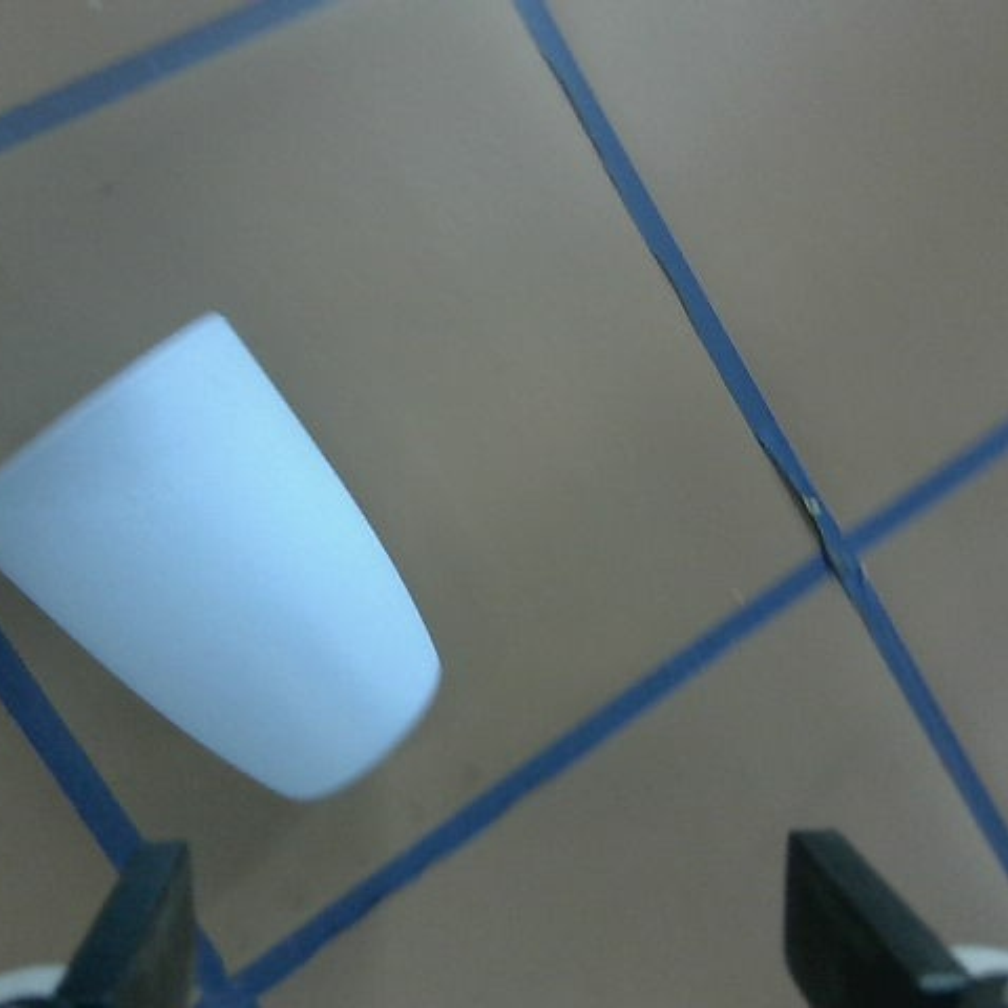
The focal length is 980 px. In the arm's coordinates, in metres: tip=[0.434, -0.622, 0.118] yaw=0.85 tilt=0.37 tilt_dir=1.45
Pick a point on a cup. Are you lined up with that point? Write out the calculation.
Cup: pixel (175, 519)
Where the gripper would land: (369, 783)
Gap right in the picture: about -0.046 m
Gap up in the picture: about 0.061 m
Picture right, in the arm's axes = (cos(yaw), sin(yaw)) = (cos(0.85), sin(0.85)) = (0.660, 0.751)
Picture up, in the arm's axes = (-sin(yaw), cos(yaw)) = (-0.751, 0.660)
Move = gap right * picture right + gap up * picture up = -0.046 * (0.660, 0.751) + 0.061 * (-0.751, 0.660) = (-0.076, 0.006) m
Target = tip + move = (0.434, -0.622) + (-0.076, 0.006) = (0.358, -0.616) m
Distance to move = sqrt((-0.076)^2 + 0.006^2) = 0.076 m
Lined up (within 0.02 m)? 0.076 >= 0.02, so no
